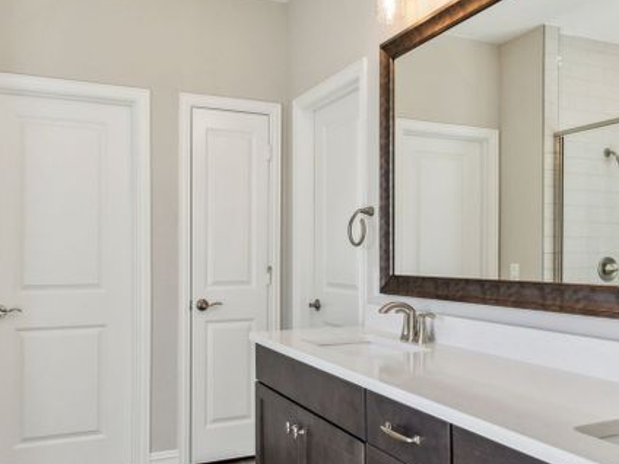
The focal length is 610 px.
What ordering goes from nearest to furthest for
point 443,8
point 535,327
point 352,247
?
point 535,327 → point 443,8 → point 352,247

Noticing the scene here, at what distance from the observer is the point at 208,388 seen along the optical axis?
3358mm

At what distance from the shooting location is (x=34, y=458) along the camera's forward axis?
9.97ft

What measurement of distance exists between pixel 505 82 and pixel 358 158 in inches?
38.2

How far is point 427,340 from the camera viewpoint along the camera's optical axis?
85.4 inches

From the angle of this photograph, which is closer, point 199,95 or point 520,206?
point 520,206

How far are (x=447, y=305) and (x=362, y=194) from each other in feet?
2.42

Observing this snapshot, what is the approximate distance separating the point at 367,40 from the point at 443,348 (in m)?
1.42

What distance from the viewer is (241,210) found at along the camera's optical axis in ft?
11.4

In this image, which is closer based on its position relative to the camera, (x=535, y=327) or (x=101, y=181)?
(x=535, y=327)

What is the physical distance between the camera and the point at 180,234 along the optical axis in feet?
10.8

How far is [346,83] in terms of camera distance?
113 inches

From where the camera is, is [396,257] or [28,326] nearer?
[396,257]

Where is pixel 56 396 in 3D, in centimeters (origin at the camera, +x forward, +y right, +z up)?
(309, -128, -84)

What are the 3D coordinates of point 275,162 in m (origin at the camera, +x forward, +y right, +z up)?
(3.54, -0.19, 0.39)

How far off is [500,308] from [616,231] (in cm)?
49

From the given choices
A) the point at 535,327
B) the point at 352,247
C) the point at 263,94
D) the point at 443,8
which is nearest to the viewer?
the point at 535,327

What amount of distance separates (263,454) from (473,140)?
1375mm

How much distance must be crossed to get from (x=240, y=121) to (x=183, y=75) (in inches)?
15.4

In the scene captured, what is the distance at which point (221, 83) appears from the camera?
3.44 meters

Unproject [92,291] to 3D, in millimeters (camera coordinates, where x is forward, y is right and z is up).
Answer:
(3175, -1117, -310)

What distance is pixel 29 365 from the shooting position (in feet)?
10.00

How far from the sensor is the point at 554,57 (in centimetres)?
176
